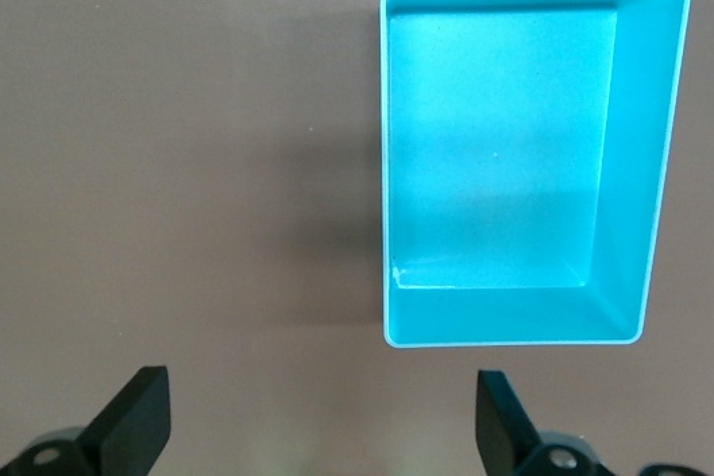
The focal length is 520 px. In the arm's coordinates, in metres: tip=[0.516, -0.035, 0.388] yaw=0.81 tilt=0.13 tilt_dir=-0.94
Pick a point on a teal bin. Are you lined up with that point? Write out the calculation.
Teal bin: pixel (531, 91)
Going straight down, the gripper lands at: (356, 158)
Offset right in the picture ≈ 0.176 m
Offset up in the picture ≈ 0.068 m
Picture right, in the arm's axes = (cos(yaw), sin(yaw)) = (cos(0.81), sin(0.81)) = (0.689, 0.724)
Picture up, in the arm's axes = (-sin(yaw), cos(yaw)) = (-0.724, 0.689)
Move = offset right × picture right + offset up × picture up = 0.176 × (0.689, 0.724) + 0.068 × (-0.724, 0.689) = (0.072, 0.174) m
Goal = tip + move = (0.516, -0.035) + (0.072, 0.174) = (0.588, 0.139) m
Length of the move = √(0.072² + 0.174²) = 0.188 m
Lined up (within 0.02 m)? 0.188 ≥ 0.02, so no
